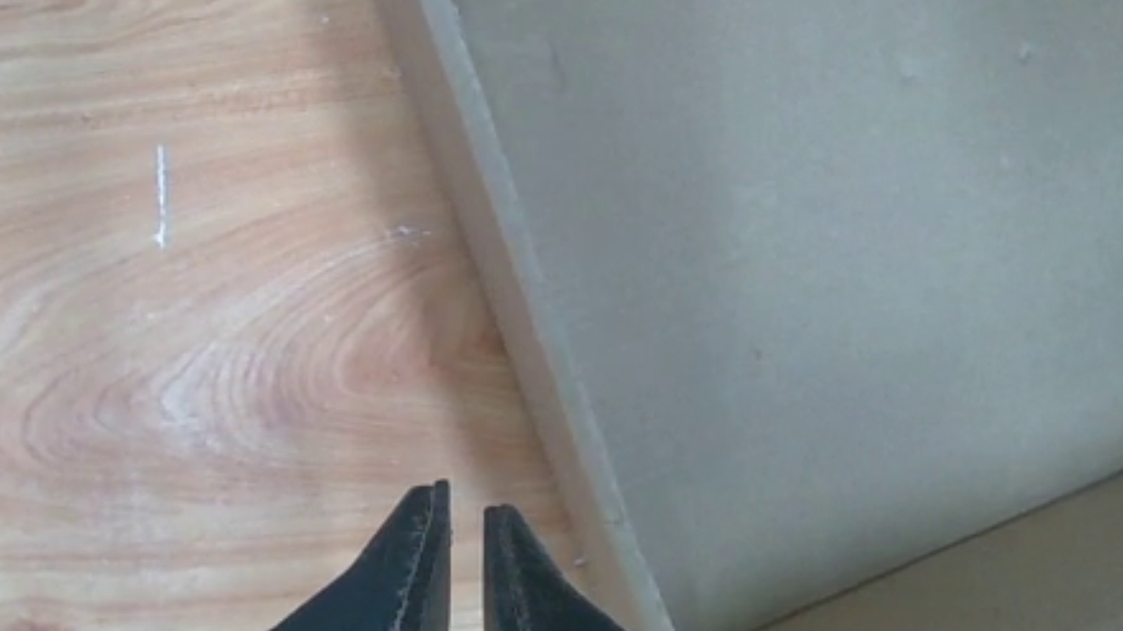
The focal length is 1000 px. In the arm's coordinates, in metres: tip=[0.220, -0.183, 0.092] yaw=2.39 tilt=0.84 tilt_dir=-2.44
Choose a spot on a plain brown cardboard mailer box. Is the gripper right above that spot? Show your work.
Plain brown cardboard mailer box: pixel (839, 92)
Going straight down, the gripper lands at: (422, 459)
Error right in the picture ≈ 0.096 m
Error up in the picture ≈ 0.087 m
Picture right, in the arm's axes = (cos(yaw), sin(yaw)) = (cos(2.39), sin(2.39)) = (-0.731, 0.683)
Picture up, in the arm's axes = (-sin(yaw), cos(yaw)) = (-0.683, -0.731)
Move = error right * picture right + error up * picture up = 0.096 * (-0.731, 0.683) + 0.087 * (-0.683, -0.731) = (-0.130, 0.002) m
Target = tip + move = (0.220, -0.183) + (-0.130, 0.002) = (0.090, -0.181) m
Distance to move = sqrt((-0.130)^2 + 0.002^2) = 0.130 m
Lined up (within 0.02 m)? 0.130 >= 0.02, so no
